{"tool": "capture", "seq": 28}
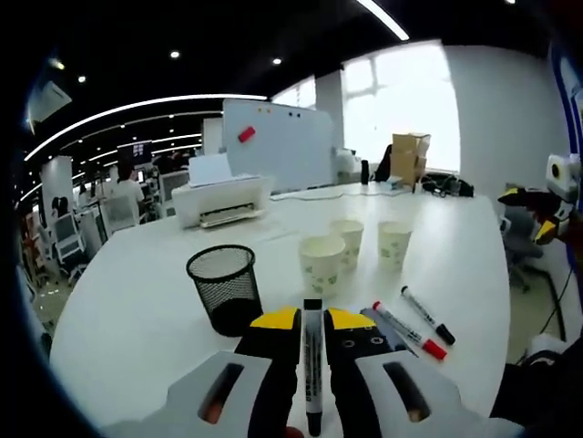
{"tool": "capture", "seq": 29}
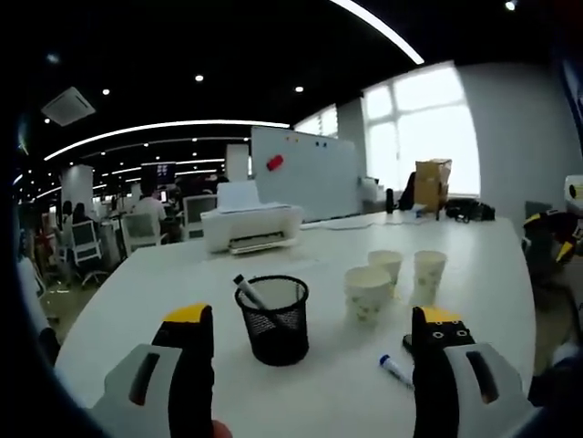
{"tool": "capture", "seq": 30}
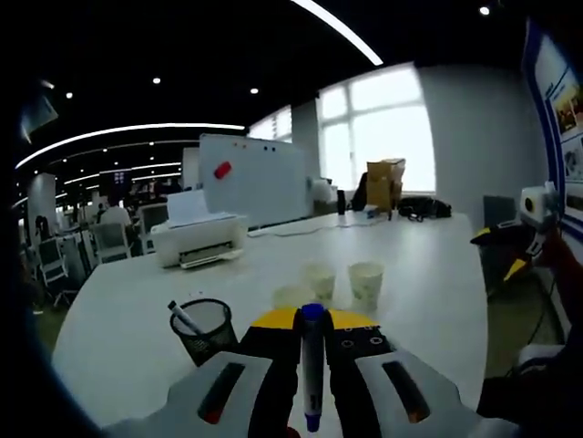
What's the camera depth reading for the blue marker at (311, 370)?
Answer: 9.5 cm.
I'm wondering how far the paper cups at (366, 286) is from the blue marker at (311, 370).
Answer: 26.2 cm.
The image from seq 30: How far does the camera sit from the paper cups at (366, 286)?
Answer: 33.2 cm.
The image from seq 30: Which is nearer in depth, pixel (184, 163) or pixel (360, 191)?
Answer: Pixel (360, 191).
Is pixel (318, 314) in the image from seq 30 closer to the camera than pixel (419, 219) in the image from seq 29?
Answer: Yes.
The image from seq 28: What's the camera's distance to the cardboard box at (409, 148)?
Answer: 131.5 cm.
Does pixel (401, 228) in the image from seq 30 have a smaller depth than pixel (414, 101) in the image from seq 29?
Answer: Yes.
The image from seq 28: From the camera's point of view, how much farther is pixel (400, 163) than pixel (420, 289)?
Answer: 114.7 cm.
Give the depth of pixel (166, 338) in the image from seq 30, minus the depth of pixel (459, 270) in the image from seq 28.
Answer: -6.5 cm.
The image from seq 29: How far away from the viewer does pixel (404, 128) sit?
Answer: 222.4 cm.
